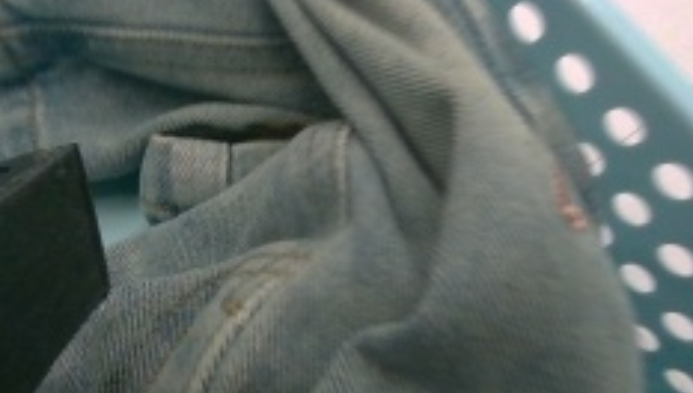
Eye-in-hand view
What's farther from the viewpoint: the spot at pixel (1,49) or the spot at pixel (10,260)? The spot at pixel (1,49), I'd say.
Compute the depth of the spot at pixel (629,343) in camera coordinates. Approximately 0.085 m.
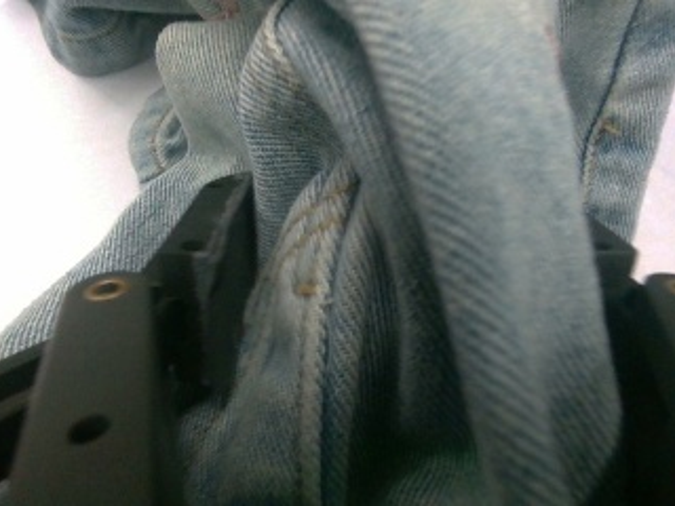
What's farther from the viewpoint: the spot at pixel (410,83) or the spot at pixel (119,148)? The spot at pixel (119,148), I'd say.
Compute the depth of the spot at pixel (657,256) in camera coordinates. Approximately 0.159 m.
